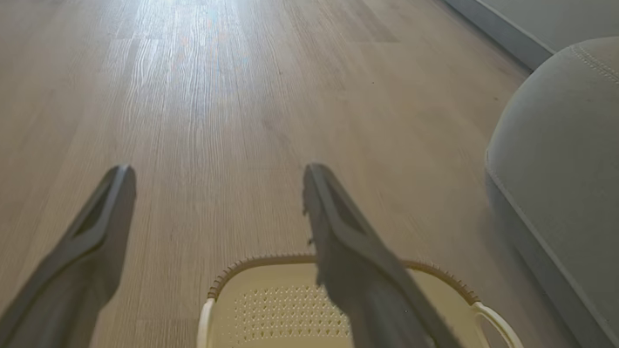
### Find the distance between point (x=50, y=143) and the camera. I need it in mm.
approximately 786 millimetres

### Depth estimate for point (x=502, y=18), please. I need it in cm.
approximately 129.3 centimetres

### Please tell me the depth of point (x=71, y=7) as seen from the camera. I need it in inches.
approximately 50.7 inches

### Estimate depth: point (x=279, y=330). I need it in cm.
approximately 56.5 centimetres

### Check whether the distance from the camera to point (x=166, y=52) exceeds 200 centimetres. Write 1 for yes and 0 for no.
0

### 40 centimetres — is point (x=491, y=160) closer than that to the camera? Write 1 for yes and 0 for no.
0

